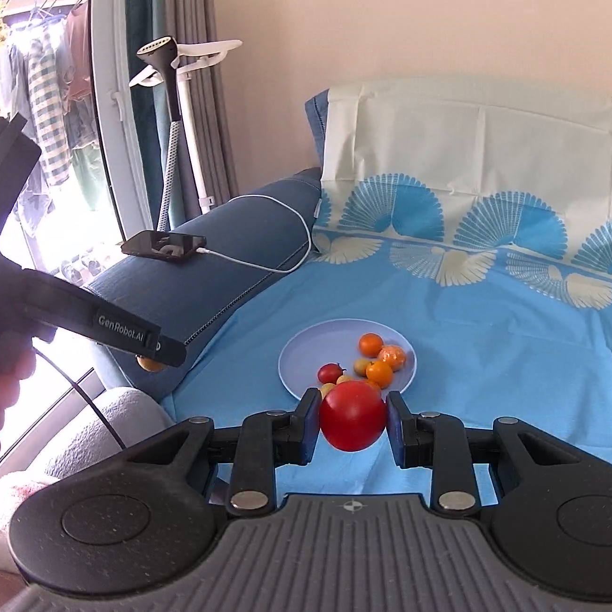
- I need to know which is nearer the camera, the red tomato at (x=353, y=413) or the black phone at (x=157, y=245).
= red tomato
- how far away is the plate at (x=330, y=341) from the camera in this shot
Measure in mm.
= 564
- How far are the plate at (x=330, y=341) and the black phone at (x=157, y=245) from each other (mm)?
= 341
